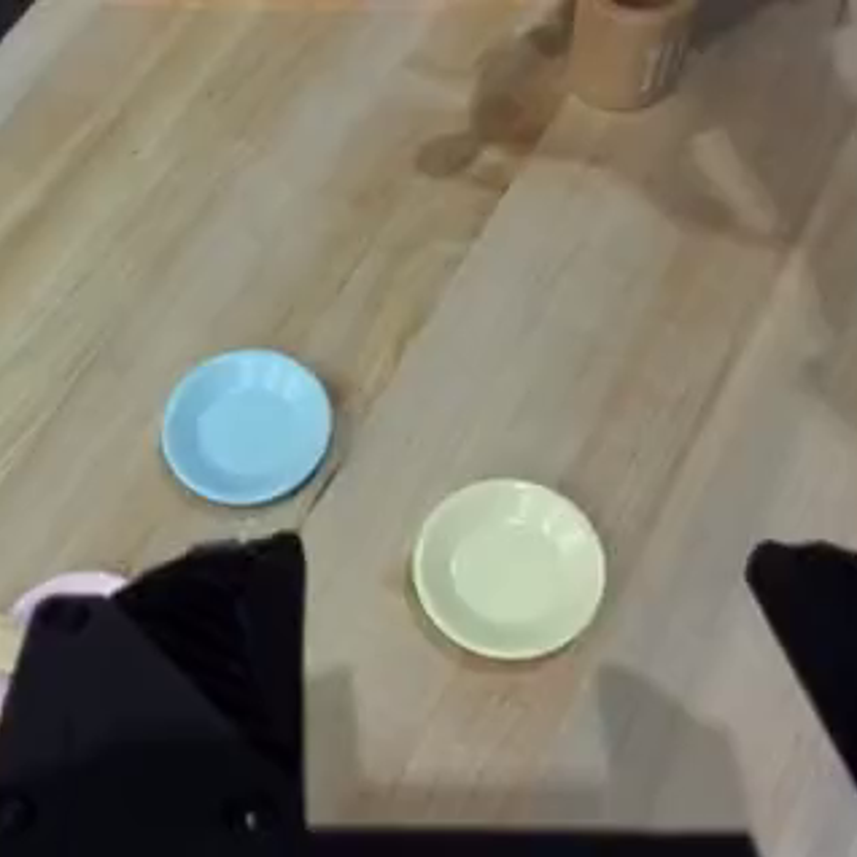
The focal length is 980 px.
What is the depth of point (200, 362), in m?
0.481
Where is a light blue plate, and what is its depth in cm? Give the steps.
Position in the image: (246, 432)
Endpoints: (163, 428), (330, 428)
Apparent size = 330 - 163 = 167 px
Physical size: about 7.8 cm
Depth = focal length * physical size / apparent size = 980 * 7.8 / 167 = 45.8 cm
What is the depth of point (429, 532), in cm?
42.3
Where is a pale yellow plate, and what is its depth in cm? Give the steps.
Position in the image: (510, 569)
Endpoints: (413, 569), (605, 569)
Apparent size = 605 - 413 = 192 px
Physical size: about 7.9 cm
Depth = focal length * physical size / apparent size = 980 * 7.9 / 192 = 40.3 cm
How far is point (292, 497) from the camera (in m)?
0.447
